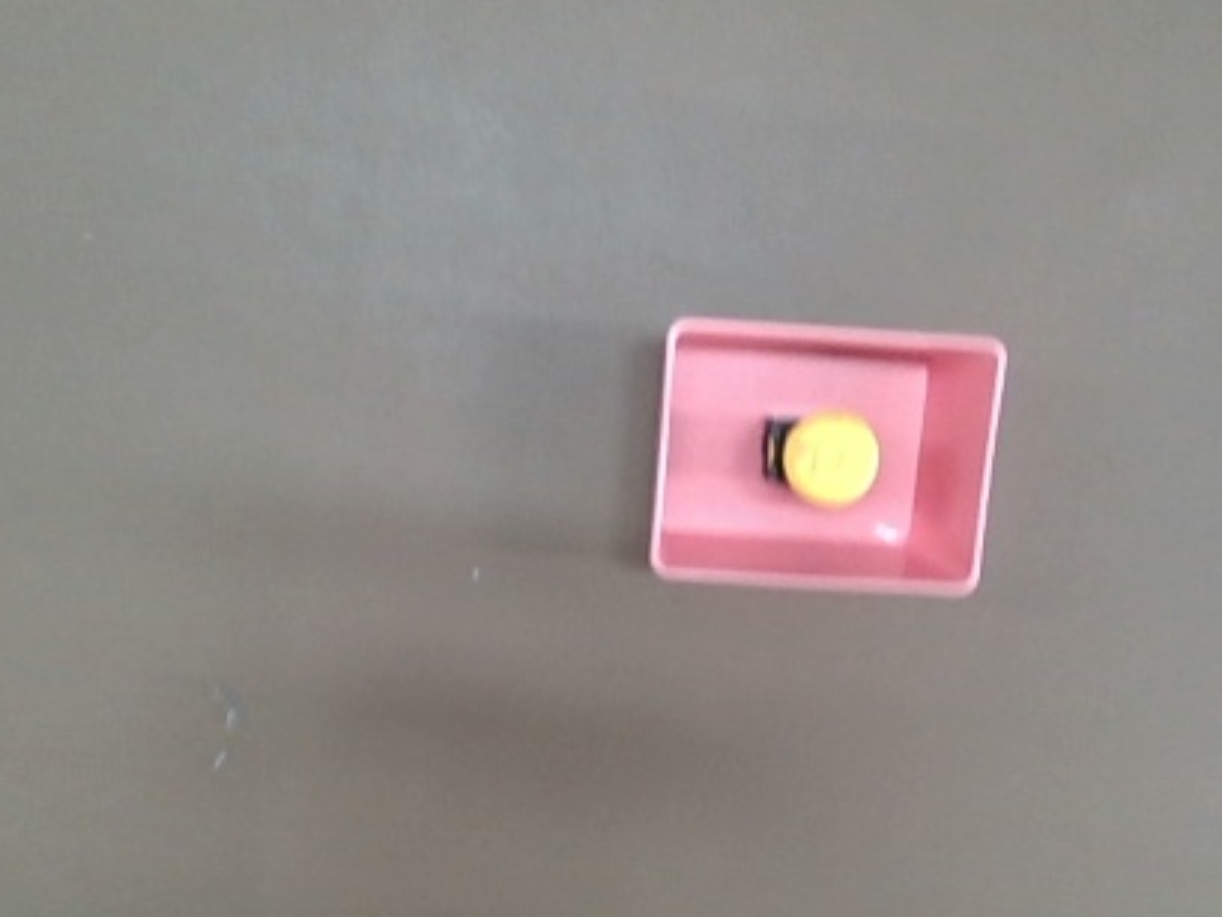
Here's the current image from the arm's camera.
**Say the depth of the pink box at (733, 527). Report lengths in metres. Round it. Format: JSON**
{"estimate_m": 0.57}

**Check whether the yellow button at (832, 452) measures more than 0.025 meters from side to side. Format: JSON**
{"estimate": true}

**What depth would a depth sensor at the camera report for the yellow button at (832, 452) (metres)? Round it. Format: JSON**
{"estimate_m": 0.49}

